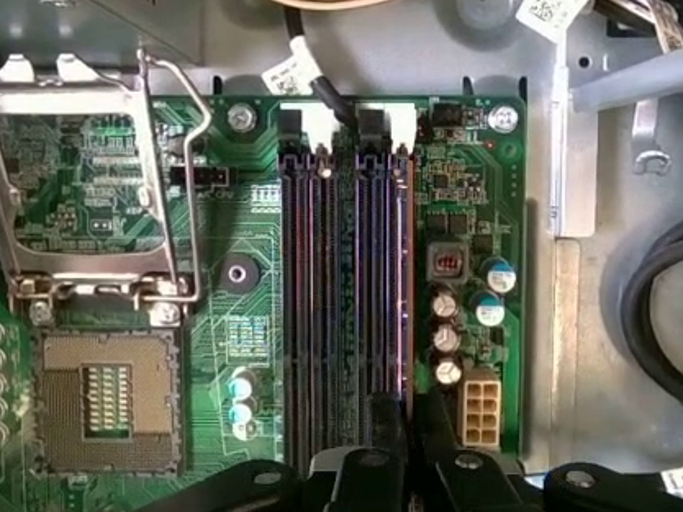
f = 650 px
If each half of the frame held a separate inventory, which half's inventory, left or right, would be missing the open processor socket? Format: JSON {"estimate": "right"}
From the camera's viewpoint, should the ram be moved left or right to close the sideways gap to the open processor socket? Format: JSON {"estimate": "left"}
